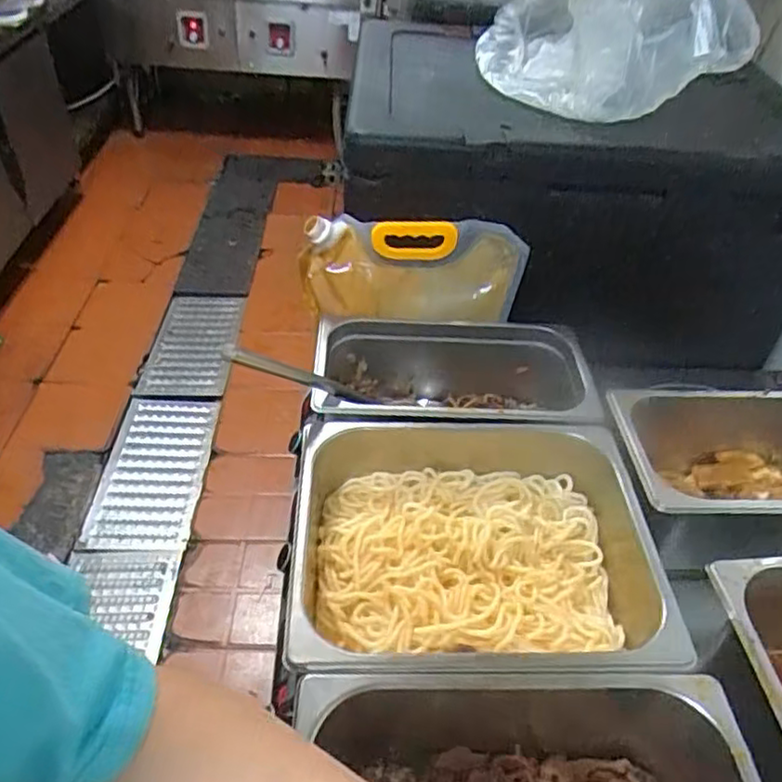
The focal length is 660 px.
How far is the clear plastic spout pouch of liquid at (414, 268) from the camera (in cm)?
83.8
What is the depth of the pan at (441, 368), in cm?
80.5
